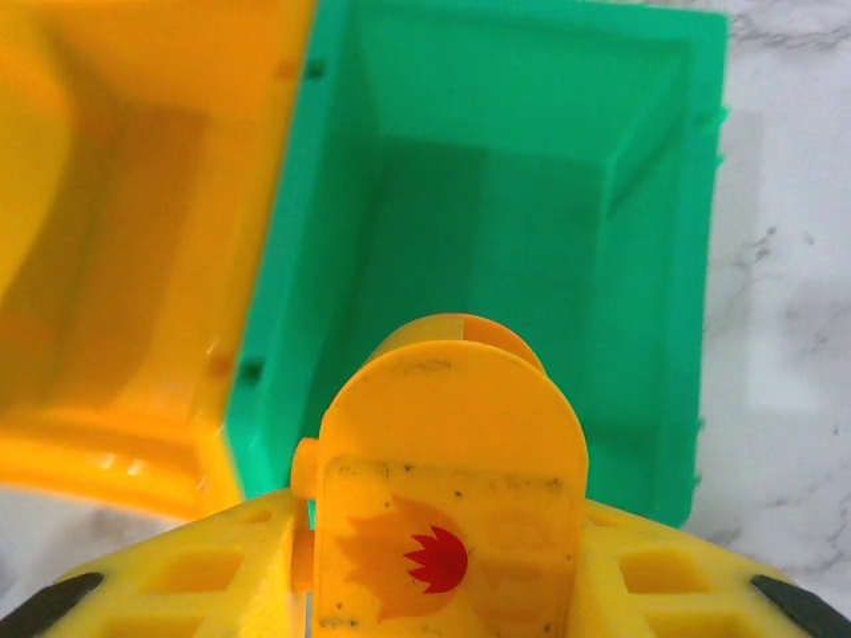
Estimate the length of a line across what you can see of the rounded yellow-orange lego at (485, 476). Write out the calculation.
Real size ≈ 3.8 cm
Endpoints: (313, 476), (587, 476)
Size in the image = 587 - 313 = 274 px
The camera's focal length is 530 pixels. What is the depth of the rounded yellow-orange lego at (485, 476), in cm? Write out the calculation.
Depth = focal length · real size / size in the image = 530 · 3.8 / 274 = 7.4 cm
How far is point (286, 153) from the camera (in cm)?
14.8
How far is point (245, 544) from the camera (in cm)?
7.1
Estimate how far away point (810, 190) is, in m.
0.218
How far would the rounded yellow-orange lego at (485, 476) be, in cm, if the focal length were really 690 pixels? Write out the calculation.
Depth = focal length · real size / size in the image = 690 · 3.8 / 274 = 9.6 cm
